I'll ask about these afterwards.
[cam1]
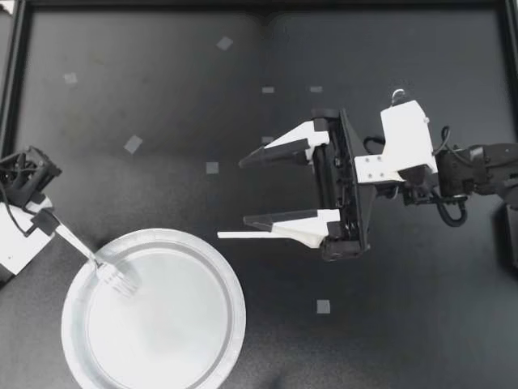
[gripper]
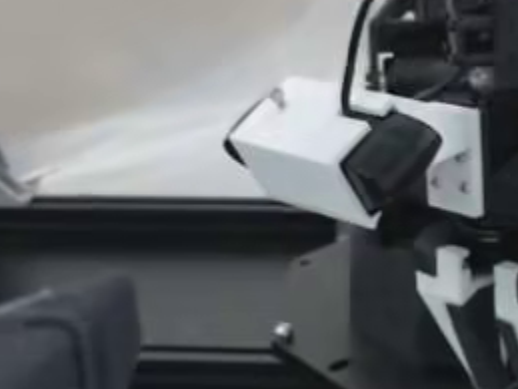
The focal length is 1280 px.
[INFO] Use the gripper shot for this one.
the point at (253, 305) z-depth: 71.9cm
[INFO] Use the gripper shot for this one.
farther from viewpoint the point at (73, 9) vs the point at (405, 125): The point at (73, 9)
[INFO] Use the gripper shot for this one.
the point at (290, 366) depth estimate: 63.1cm
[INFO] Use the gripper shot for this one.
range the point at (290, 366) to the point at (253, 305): 9.3cm
